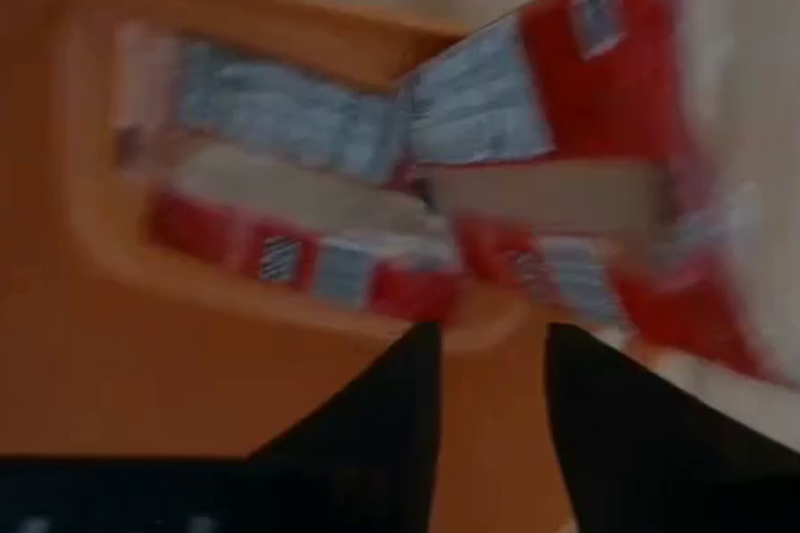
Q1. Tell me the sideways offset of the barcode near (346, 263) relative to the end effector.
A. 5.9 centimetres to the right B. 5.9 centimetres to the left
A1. B

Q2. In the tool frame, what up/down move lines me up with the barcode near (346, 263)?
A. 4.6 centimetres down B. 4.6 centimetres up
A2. A

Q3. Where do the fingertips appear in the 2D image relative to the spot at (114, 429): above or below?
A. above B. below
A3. A

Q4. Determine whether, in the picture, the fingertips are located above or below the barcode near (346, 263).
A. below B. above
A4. A

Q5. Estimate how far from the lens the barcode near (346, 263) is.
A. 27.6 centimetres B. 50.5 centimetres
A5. A

